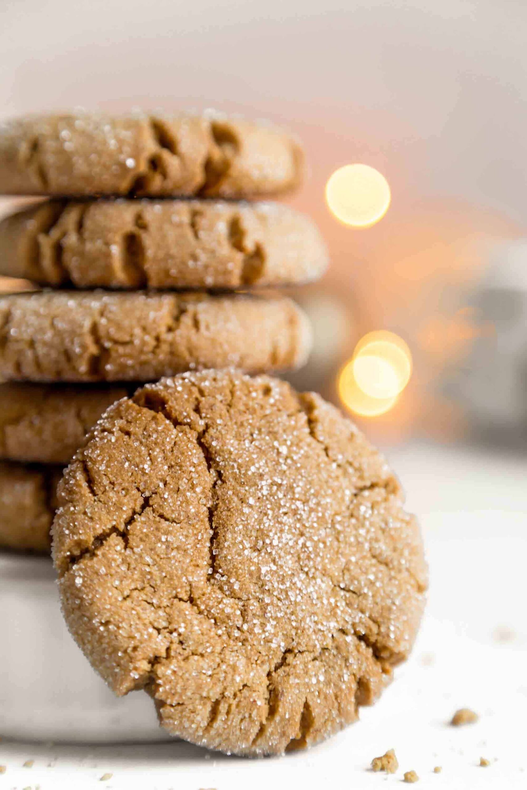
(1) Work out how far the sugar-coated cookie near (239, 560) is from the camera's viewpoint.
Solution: around 22.7cm
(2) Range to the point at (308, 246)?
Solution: around 25.3cm
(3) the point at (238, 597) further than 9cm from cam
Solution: yes
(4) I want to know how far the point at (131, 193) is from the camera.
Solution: around 24.0cm
